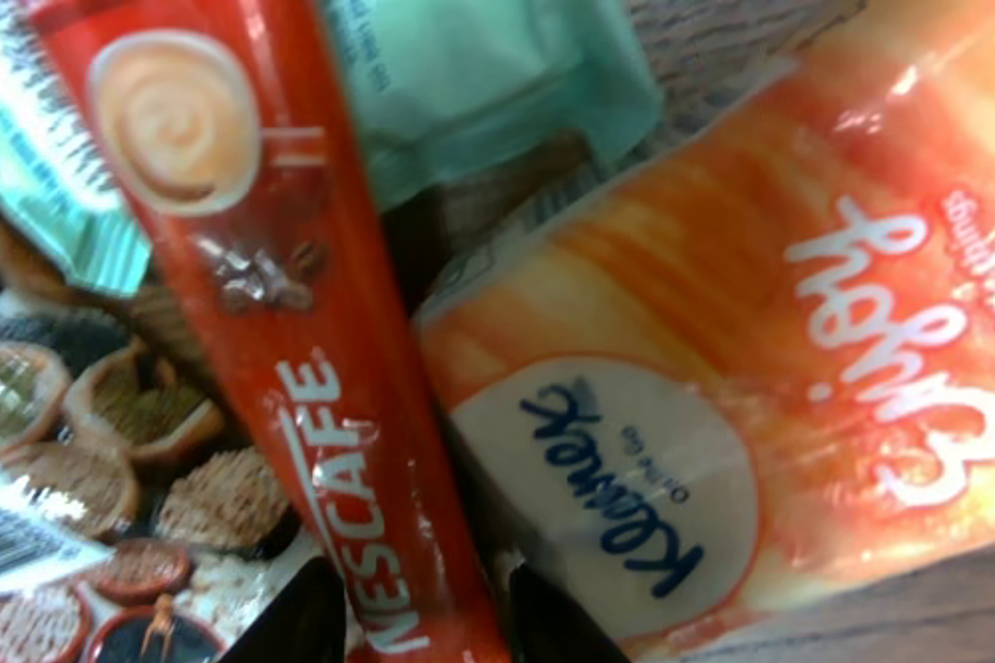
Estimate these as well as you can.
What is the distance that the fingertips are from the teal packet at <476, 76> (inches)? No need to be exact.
3

